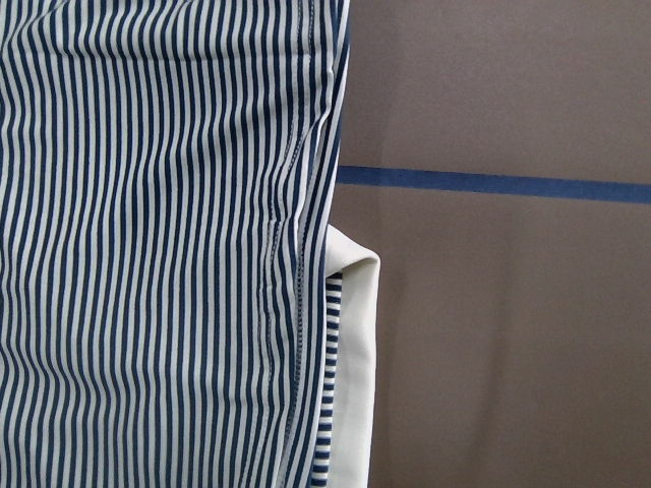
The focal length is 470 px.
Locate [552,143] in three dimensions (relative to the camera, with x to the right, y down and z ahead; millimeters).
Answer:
(118, -52, 246)

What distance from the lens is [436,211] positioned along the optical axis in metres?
0.248

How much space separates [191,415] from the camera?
24.7 cm

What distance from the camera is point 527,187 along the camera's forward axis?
0.807ft

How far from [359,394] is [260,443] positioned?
0.186 ft

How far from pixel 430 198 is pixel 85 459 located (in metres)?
0.233

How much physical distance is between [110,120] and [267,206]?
0.343ft

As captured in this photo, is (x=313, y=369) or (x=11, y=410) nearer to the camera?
(x=313, y=369)

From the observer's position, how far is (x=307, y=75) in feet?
0.790

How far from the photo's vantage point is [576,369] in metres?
0.241

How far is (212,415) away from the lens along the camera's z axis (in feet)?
0.810

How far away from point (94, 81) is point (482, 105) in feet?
0.695

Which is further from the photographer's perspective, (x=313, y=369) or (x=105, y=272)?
(x=105, y=272)

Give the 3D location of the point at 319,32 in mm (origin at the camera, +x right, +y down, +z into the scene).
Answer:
(-4, -107, 240)

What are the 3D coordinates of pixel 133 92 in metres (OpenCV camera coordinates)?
(-0.106, -0.083, 0.258)

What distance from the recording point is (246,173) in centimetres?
25.1

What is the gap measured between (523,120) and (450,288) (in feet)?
0.316

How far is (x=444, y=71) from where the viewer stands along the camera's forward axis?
25.1 cm

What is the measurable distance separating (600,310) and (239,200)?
195 millimetres

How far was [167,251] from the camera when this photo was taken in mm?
253
